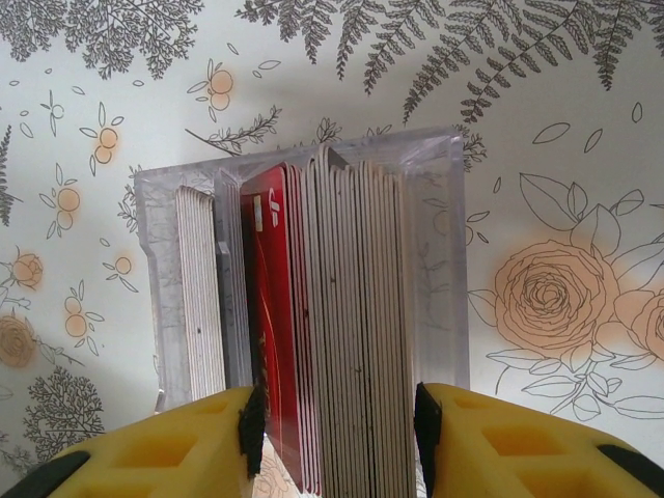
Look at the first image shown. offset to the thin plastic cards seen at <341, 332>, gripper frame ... 0.0 cm to the right, then 1.5 cm up, then 0.7 cm forward
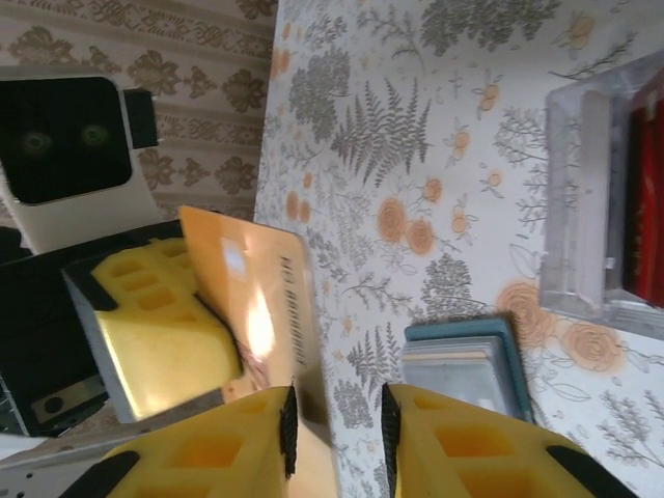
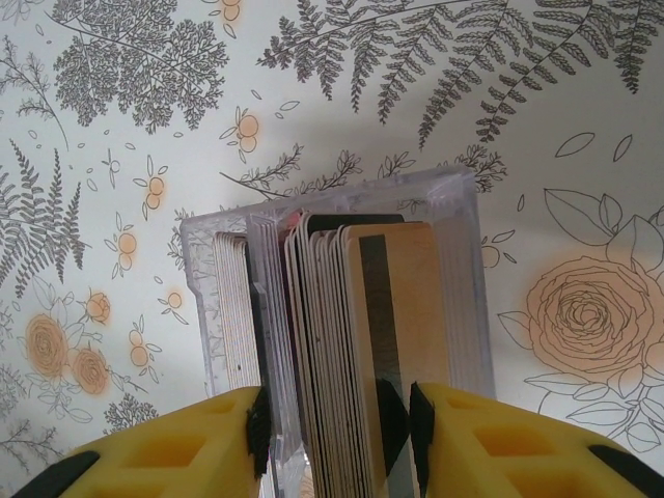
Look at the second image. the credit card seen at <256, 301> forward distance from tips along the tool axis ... 1.1 cm
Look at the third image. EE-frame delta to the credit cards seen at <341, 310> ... 0.0 cm to the right, then 2.1 cm up, then 0.7 cm forward
